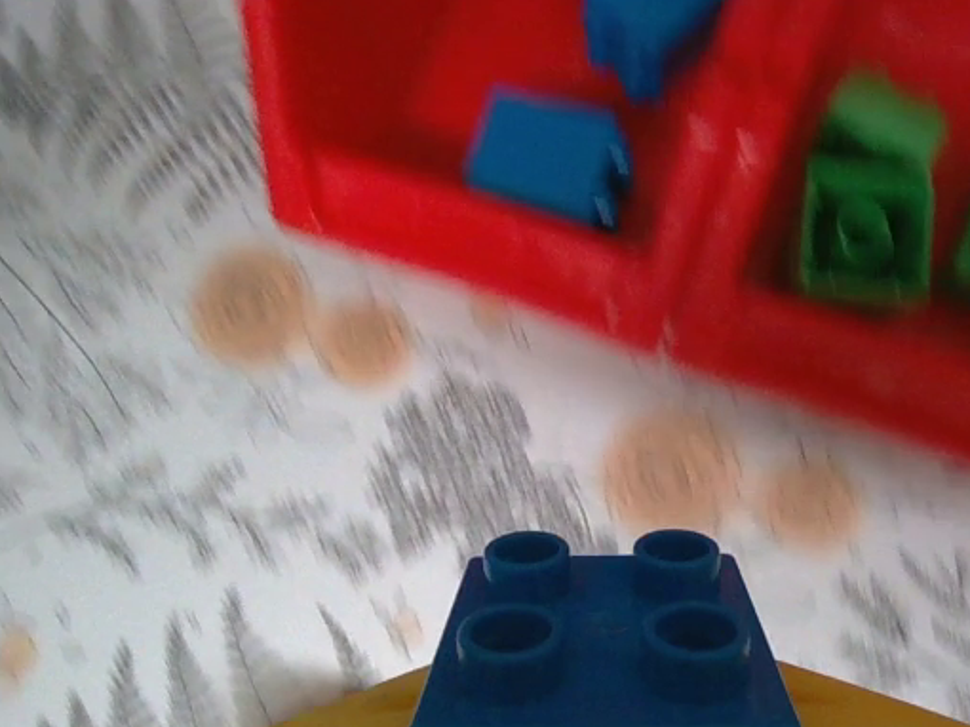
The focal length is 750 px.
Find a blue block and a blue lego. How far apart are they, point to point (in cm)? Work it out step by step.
Blue block: pixel (607, 722), depth ~ 6.5 cm
Blue lego: pixel (552, 155), depth ~ 20.7 cm
Offset in the image plane ~ 10.1 cm
Depth offset = 20.7 - 6.5 = 14.2 cm
Distance = sqrt(offset in the image plane**2 + depth offset**2) = sqrt(10.1**2 + 14.2**2) = 17.4 cm
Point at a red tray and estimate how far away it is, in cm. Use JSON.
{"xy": [379, 56], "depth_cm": 21.9}
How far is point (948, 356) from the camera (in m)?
0.183
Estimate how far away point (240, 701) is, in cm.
22.4
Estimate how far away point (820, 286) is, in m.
0.190
